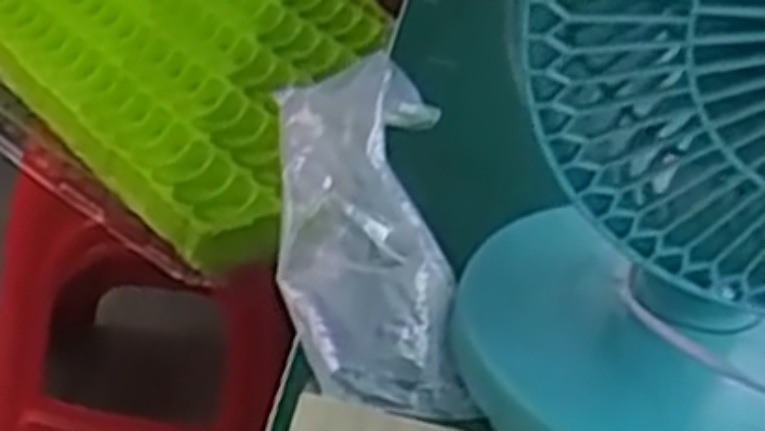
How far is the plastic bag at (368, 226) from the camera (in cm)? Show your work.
Edge pixels: (368, 56), (421, 418)
Real size ~ 16.4 cm
Size in the image = sqrt((421 - 368)**2 + (418 - 56)**2) = 366 px
Focal length ~ 1260 px
Distance = focal length * real size / size in the image = 1260 * 16.4 / 366 = 56.5 cm
